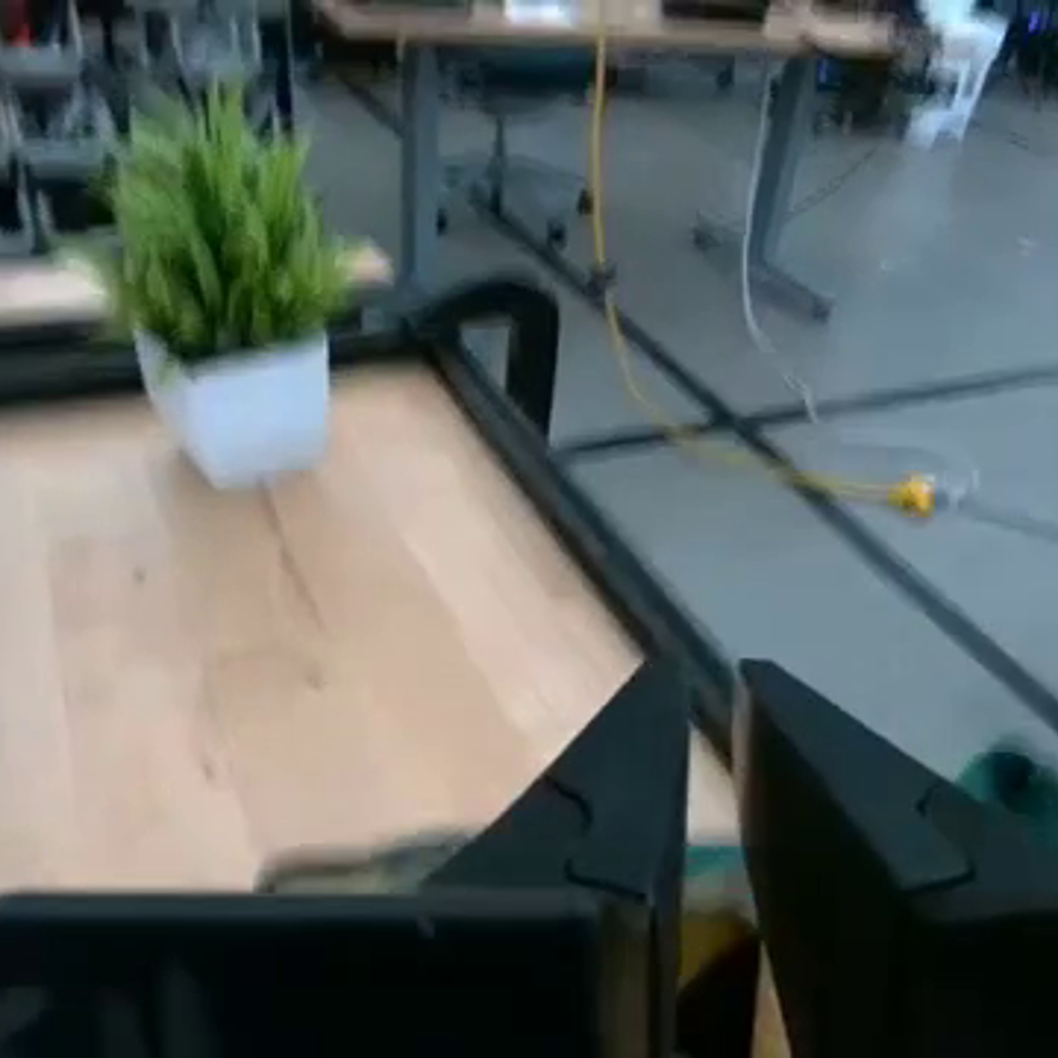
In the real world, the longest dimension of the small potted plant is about 16.5 centimetres.
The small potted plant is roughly 9.6 centimetres across.
